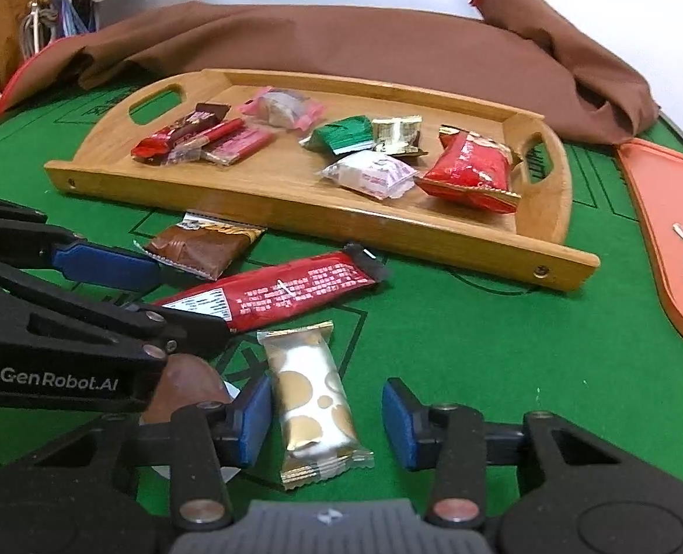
What's the distance between pixel (547,280) and pixel (528,452) in meters? About 0.164 m.
Find the distance between pixel (37,84) and the camera. Answer in meters. About 0.449 m.
From this vantage point, how far off is pixel (617,110) in meters? About 0.405 m.
Which of these is closer to the viewer: pixel (17,178) or pixel (547,280)? Pixel (547,280).
What's the depth to pixel (528,452) in meters? About 0.079 m.
